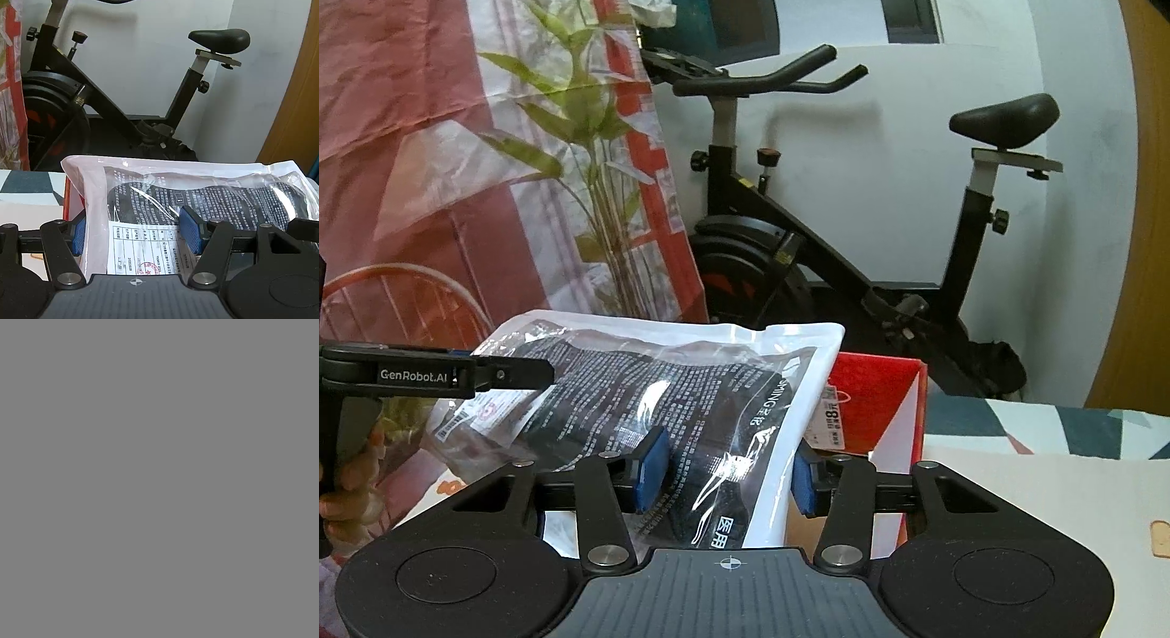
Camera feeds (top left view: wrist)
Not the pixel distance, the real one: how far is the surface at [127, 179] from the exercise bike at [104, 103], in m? 0.756 meters
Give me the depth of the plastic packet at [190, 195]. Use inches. 6.6 inches
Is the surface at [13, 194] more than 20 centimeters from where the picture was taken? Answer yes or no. yes
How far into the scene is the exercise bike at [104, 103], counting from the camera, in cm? 85.5 centimeters
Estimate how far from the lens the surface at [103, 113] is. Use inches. 34.6 inches
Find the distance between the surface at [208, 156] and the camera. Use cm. 126.1 centimeters
